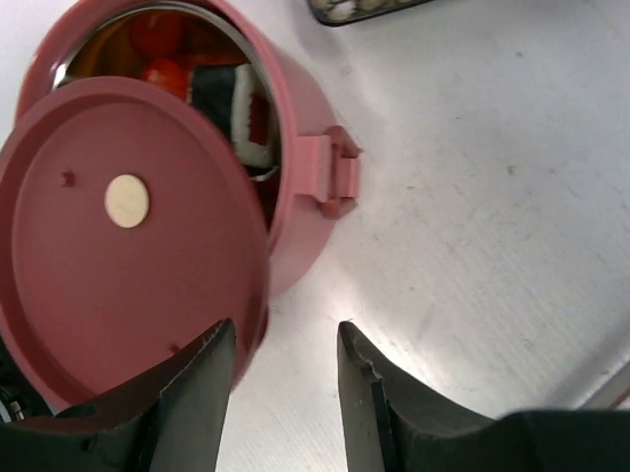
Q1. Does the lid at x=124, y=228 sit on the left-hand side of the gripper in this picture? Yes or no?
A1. yes

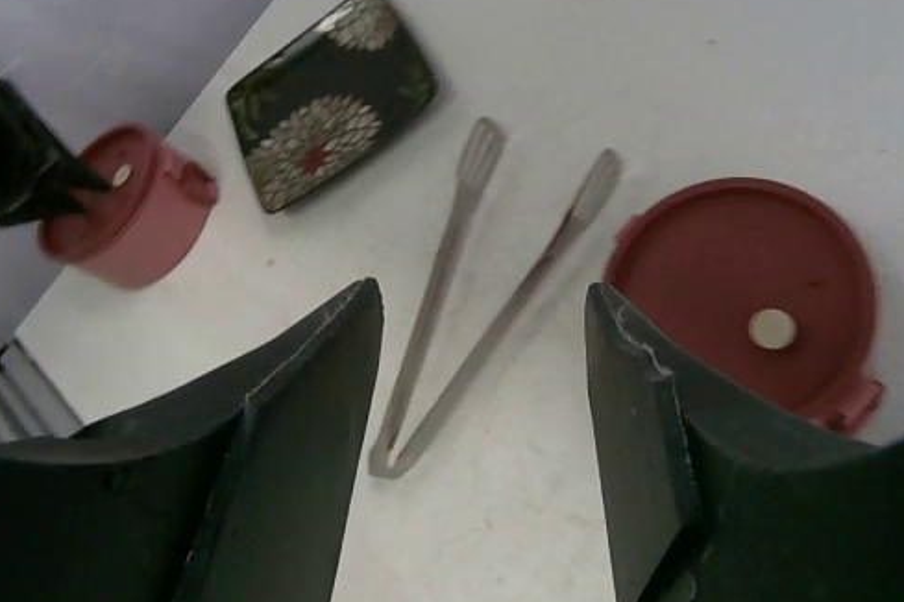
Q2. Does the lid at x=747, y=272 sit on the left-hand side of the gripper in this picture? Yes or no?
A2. no

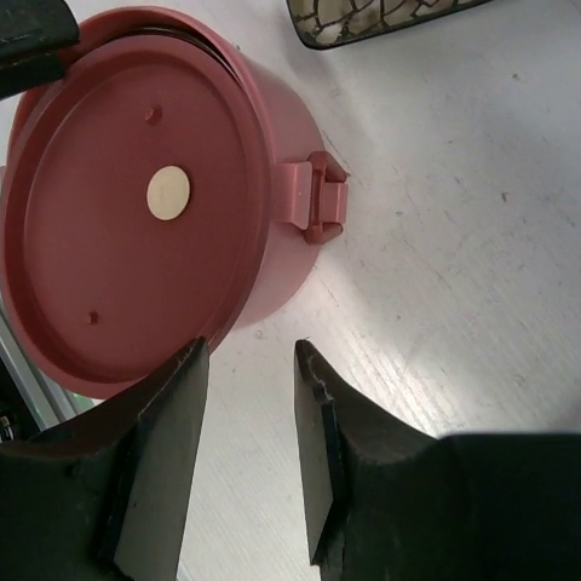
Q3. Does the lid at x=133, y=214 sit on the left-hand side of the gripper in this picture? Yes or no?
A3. yes

